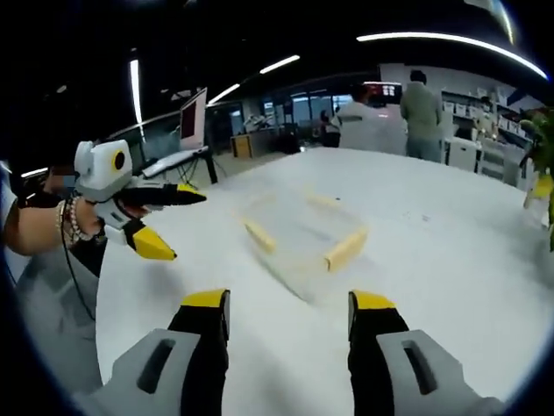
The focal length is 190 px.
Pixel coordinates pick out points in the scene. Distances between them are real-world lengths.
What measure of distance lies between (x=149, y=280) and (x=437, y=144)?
2.60 metres

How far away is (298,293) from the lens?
0.21 meters

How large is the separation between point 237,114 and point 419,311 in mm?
6002

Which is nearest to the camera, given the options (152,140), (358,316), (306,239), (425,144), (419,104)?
(358,316)

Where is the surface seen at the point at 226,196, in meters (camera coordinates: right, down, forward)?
(-0.157, -0.037, 0.565)

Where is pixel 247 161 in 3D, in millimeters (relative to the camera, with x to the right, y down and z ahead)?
(-770, -1223, 4703)

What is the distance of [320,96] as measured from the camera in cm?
443.1

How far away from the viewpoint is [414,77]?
1338mm

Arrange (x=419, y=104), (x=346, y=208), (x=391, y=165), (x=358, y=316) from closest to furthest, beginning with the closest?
1. (x=358, y=316)
2. (x=346, y=208)
3. (x=391, y=165)
4. (x=419, y=104)

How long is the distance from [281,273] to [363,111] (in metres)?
2.09

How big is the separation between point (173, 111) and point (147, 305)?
18.846 ft

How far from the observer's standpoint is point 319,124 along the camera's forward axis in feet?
15.19

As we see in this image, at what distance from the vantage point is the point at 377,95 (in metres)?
2.25

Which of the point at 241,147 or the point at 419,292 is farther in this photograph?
the point at 241,147

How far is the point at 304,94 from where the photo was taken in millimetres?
4593

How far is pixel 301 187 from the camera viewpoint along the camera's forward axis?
528 mm

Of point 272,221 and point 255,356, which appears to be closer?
point 255,356

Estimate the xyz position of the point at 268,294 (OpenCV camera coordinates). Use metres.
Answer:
(-0.011, 0.110, 0.218)

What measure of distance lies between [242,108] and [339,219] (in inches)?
230.22

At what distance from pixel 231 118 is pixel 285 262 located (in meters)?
5.80

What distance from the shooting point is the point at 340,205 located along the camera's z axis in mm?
391

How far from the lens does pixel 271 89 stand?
4904 millimetres

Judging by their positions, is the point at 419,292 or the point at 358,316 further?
the point at 419,292
